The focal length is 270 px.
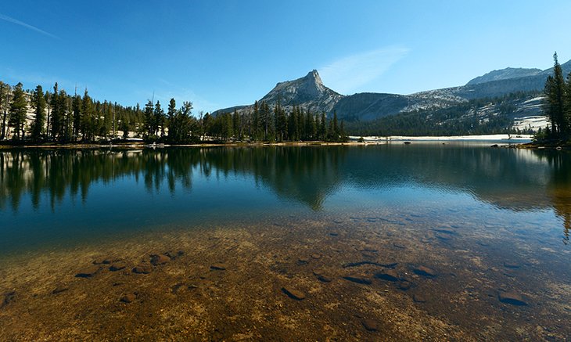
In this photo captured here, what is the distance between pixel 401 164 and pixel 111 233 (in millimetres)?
54389

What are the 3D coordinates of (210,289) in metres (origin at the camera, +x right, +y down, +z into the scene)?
(-3.03, 4.74, 10.76)

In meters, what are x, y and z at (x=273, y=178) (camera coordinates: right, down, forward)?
(-1.80, 1.05, 39.88)

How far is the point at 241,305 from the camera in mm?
9656

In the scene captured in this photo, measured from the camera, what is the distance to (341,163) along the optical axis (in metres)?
60.3

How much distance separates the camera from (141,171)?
150 feet

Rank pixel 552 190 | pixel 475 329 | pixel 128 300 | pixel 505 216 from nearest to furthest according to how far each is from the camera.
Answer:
1. pixel 475 329
2. pixel 128 300
3. pixel 505 216
4. pixel 552 190

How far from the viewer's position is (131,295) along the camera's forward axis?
33.9ft

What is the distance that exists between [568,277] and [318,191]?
20827 millimetres

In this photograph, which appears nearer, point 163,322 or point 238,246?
point 163,322

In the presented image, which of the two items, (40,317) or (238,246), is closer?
(40,317)

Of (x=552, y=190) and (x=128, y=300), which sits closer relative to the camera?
(x=128, y=300)

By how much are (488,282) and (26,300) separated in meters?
18.2

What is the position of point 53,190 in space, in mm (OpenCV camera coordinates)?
(-25445, 2145, 29438)

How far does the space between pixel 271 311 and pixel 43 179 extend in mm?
41130

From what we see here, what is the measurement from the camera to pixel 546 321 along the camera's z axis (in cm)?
871

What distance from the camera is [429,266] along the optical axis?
41.5 ft

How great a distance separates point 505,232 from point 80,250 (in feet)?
82.8

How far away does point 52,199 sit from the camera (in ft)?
83.7

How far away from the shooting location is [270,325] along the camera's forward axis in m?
8.57

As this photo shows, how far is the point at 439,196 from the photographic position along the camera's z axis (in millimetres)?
27531

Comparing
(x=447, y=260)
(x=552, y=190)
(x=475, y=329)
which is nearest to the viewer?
(x=475, y=329)

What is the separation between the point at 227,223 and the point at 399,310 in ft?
42.6
